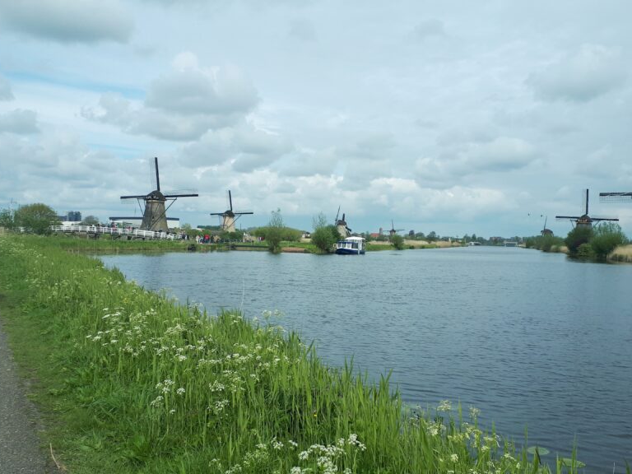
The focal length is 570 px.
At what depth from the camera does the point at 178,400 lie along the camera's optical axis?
6.29m

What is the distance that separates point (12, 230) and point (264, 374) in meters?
79.4

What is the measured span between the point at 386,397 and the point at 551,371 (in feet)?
27.5

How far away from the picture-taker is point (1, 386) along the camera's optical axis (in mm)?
7045

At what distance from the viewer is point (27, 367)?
807 centimetres

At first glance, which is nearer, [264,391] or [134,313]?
[264,391]

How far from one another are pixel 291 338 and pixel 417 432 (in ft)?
14.3

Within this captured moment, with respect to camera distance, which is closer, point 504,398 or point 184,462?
point 184,462

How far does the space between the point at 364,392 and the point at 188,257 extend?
195 ft

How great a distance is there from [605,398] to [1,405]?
10559 millimetres

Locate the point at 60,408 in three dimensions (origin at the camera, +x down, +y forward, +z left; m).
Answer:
(1.86, 6.29, 2.77)

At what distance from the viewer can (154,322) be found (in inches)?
394

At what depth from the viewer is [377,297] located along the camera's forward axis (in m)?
27.4

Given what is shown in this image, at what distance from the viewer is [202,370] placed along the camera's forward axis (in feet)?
23.0

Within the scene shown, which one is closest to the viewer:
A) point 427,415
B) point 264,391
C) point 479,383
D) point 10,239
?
point 264,391

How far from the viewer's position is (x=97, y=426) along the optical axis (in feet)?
19.2

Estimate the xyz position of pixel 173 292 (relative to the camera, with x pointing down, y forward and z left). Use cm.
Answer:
(240, 2494, 616)

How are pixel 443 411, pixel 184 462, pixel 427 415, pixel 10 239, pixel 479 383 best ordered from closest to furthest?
pixel 184 462, pixel 427 415, pixel 443 411, pixel 479 383, pixel 10 239

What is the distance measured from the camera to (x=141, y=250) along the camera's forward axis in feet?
243

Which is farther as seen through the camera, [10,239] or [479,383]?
[10,239]

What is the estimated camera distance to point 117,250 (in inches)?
2750

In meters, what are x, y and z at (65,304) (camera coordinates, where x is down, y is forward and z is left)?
(1.44, 12.42, 5.36)

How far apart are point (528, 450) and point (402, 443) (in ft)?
12.3
